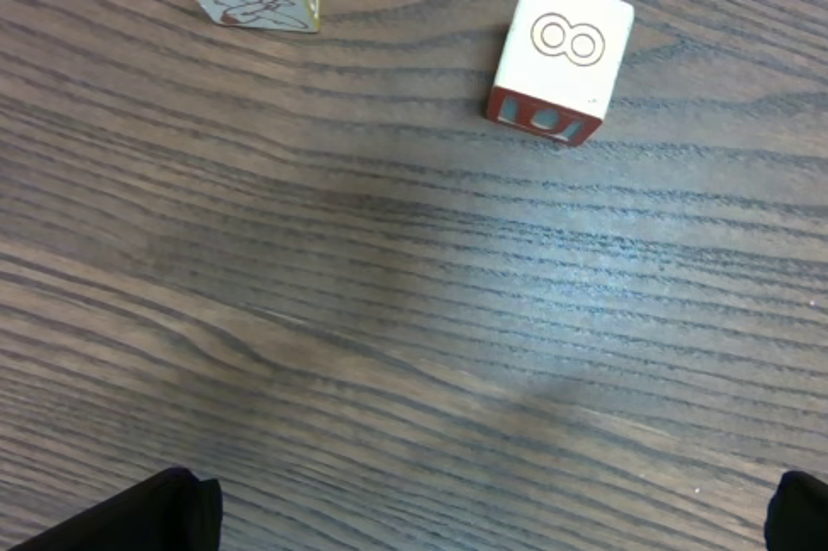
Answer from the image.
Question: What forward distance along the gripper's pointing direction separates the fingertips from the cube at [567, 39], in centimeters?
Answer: 8.7

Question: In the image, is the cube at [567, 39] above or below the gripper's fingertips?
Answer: above

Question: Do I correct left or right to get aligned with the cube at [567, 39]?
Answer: right

